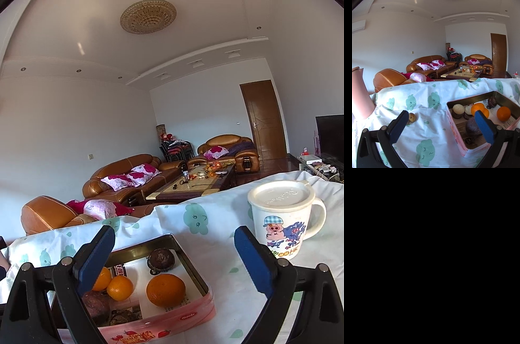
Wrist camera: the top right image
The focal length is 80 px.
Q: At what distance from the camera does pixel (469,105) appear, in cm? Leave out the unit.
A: 23.7
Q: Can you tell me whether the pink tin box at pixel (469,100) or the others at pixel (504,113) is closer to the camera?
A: others
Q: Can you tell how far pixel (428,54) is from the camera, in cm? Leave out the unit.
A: 333.8
